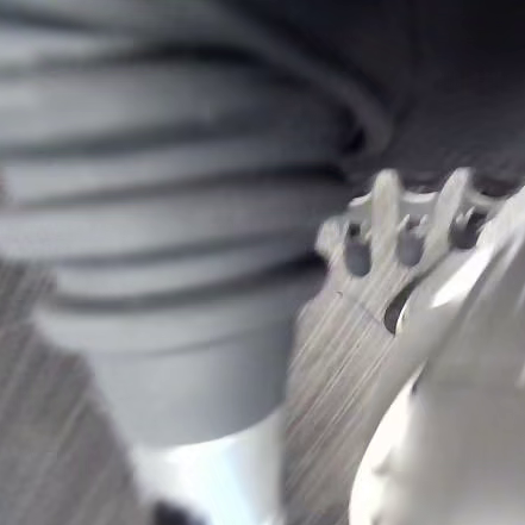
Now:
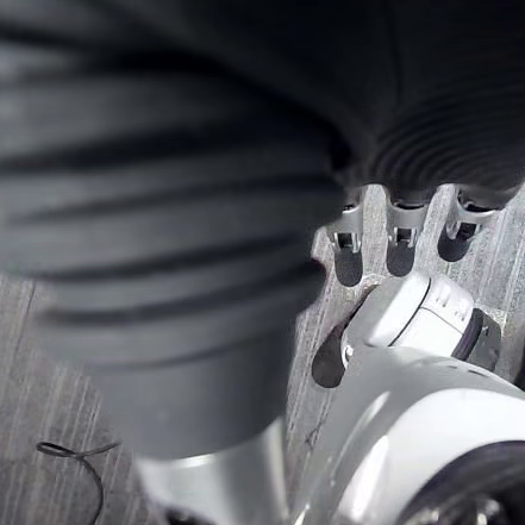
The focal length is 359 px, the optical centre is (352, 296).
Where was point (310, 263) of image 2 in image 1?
on the gripper
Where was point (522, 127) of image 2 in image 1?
on the gripper
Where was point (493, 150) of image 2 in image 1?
on the gripper
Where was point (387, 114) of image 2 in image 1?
on the gripper
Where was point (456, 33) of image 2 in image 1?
on the gripper
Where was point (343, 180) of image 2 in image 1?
on the gripper
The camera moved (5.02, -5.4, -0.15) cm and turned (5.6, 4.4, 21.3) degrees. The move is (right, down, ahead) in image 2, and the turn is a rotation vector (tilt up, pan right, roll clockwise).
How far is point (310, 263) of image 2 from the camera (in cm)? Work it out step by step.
In image 1: it moves with the camera, so can't triangulate
Depth by eye ≈ 6.1 cm
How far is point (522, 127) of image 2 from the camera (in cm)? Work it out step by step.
In image 1: it moves with the camera, so can't triangulate
Depth by eye ≈ 7.0 cm
